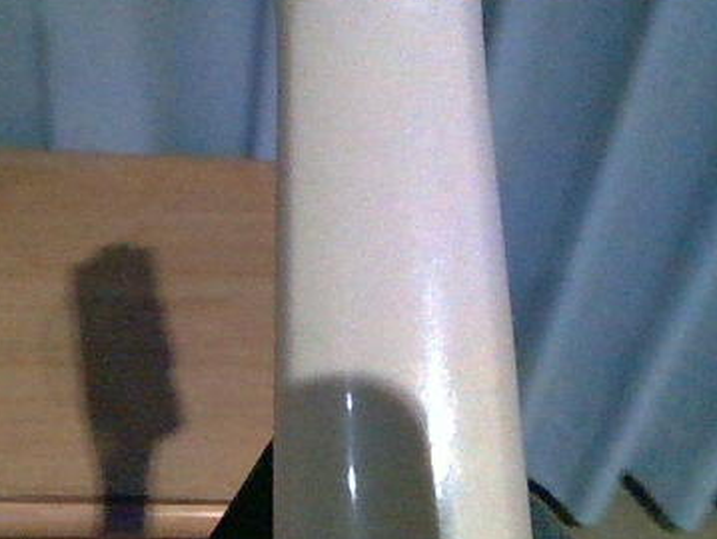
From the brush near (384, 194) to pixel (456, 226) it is 0.3 inches.
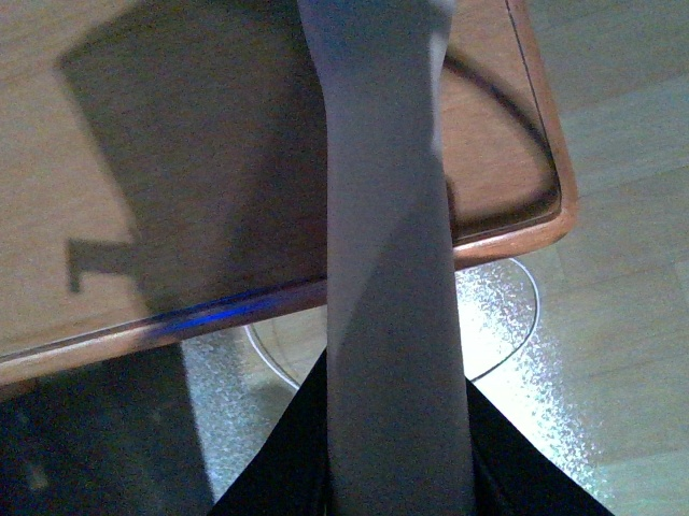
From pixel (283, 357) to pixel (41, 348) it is 20.4 inches.
